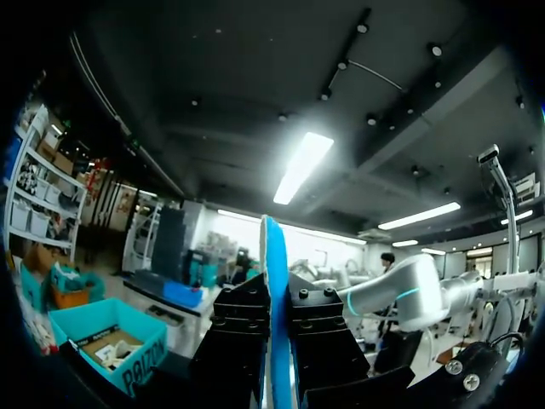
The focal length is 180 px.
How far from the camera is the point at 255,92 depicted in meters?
1.854

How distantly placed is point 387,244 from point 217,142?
5.465m

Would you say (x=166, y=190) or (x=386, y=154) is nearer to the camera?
(x=386, y=154)

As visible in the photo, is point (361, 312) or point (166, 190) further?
point (166, 190)

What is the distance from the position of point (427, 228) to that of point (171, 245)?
5.777 meters

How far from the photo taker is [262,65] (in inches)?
57.30

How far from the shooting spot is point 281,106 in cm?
200.4

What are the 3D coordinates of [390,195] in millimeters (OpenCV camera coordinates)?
(2199, -273, 3028)

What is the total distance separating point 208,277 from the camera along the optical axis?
1.787 m

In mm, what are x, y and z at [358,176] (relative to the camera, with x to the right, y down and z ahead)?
(1250, -504, 2554)

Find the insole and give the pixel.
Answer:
(274, 256)

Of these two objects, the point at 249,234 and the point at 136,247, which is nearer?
the point at 136,247

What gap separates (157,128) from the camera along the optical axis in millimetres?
2466

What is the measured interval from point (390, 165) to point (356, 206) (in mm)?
1575

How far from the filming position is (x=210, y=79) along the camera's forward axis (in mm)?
1687

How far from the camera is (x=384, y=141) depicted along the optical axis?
1.761 m

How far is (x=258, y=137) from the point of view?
8.285 ft

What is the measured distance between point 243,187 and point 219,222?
1284 mm
